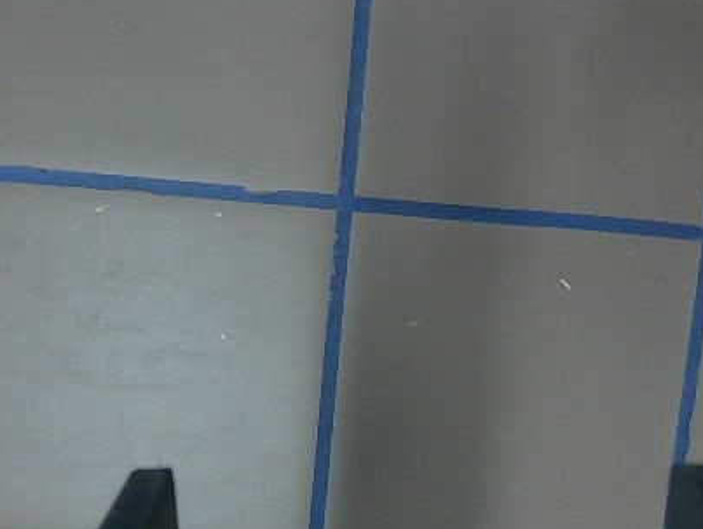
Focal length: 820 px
Camera distance of the point at column 463, row 63?
A) 25.8 cm
B) 102.2 cm
C) 203.4 cm
D) 51.3 cm
D
What depth would a depth sensor at the camera report for the point at column 304, row 42?
A) 23.4 cm
B) 110.3 cm
C) 50.8 cm
C
the point at column 513, row 526 further than 100 cm from cam
A) No
B) Yes
A
Based on this photo, what's the distance between the point at column 199, row 489 and the point at column 513, row 526?
A) 21.0 cm
B) 12.8 cm
A
Find the distance between the point at column 75, row 51 and the camera.
A) 94.7 cm
B) 50.3 cm
B
Where along the depth axis is the point at column 199, row 489, counting from the camera?
A) 53.0 cm
B) 88.1 cm
A
does the point at column 229, row 192 exceed 90 cm in distance from the camera
A) Yes
B) No
B
Tell me the distance from the viewpoint to the point at column 67, row 451.
A) 52.4 cm
B) 6.8 cm
C) 26.5 cm
D) 13.4 cm
A
